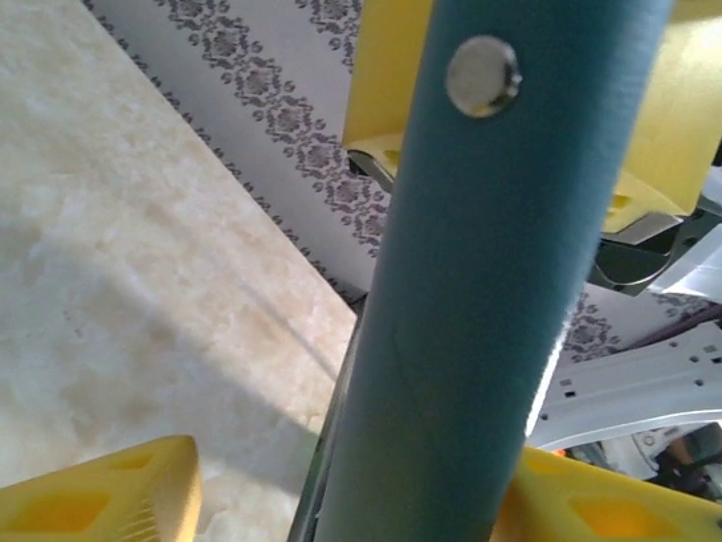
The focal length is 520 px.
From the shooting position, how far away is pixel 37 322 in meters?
0.32

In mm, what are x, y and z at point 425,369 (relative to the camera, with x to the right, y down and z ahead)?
(8, 12, 67)

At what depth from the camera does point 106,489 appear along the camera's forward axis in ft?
0.22

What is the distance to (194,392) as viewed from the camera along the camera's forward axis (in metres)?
0.39

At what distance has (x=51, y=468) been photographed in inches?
11.00

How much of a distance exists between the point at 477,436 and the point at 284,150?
25.48 inches

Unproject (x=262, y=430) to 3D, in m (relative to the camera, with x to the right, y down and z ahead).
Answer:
(-0.082, 0.133, 0.430)

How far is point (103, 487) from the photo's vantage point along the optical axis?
69mm

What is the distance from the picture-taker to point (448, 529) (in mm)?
73

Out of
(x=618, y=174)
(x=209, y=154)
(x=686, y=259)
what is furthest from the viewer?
(x=209, y=154)

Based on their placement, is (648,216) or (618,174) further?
(648,216)

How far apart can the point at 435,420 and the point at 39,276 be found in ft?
1.16

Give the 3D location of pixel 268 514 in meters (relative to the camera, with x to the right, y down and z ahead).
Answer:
(-0.070, 0.183, 0.385)

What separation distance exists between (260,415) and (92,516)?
15.22 inches

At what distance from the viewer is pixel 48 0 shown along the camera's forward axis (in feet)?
1.68

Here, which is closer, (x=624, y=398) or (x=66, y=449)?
(x=66, y=449)

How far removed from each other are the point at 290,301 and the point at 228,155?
0.24 meters

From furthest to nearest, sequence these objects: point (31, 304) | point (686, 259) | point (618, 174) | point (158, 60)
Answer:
1. point (158, 60)
2. point (31, 304)
3. point (686, 259)
4. point (618, 174)

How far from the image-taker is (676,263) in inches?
10.70

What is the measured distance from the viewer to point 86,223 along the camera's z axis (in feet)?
1.30

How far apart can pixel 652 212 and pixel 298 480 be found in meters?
0.40

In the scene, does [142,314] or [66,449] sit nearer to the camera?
[66,449]
